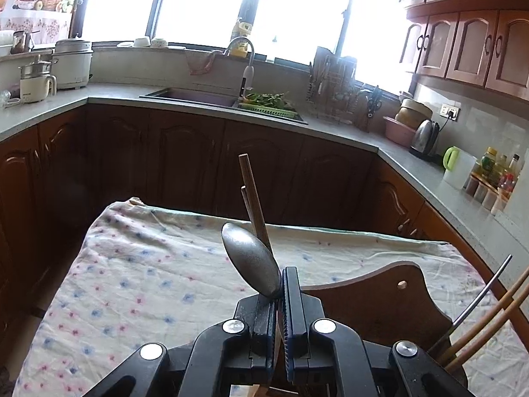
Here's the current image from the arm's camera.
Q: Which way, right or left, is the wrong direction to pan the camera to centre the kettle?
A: Left
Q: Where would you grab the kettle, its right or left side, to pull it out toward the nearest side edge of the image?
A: Right
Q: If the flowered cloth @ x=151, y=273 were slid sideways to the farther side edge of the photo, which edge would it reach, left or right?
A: Right
